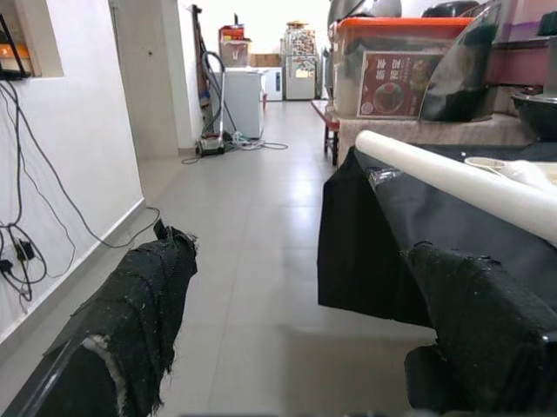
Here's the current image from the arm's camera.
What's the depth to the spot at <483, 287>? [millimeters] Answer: 73 mm
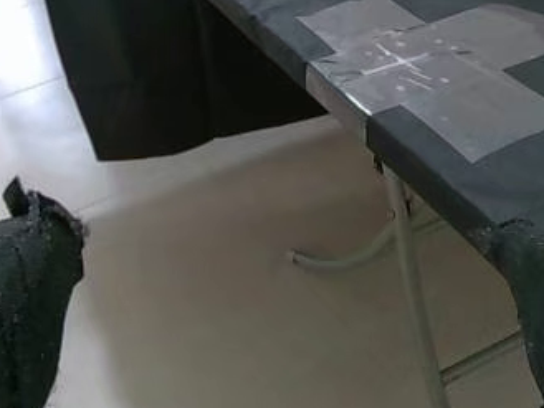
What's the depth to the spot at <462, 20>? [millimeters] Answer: 346 mm
